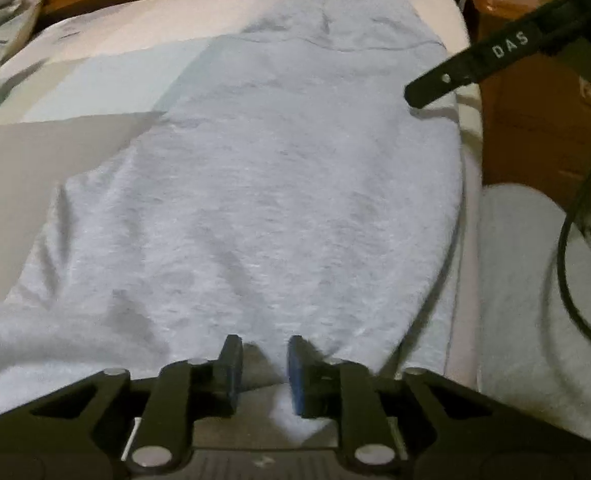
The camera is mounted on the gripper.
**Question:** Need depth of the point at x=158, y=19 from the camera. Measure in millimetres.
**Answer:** 528 millimetres

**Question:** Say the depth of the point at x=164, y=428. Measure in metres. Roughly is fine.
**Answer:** 0.07 metres

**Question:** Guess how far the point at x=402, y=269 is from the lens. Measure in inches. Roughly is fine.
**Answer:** 7 inches

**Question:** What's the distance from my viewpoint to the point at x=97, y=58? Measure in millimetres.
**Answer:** 462 millimetres

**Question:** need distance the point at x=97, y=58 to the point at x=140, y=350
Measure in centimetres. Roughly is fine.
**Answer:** 49 centimetres

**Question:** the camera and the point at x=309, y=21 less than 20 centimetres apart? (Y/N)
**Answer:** N

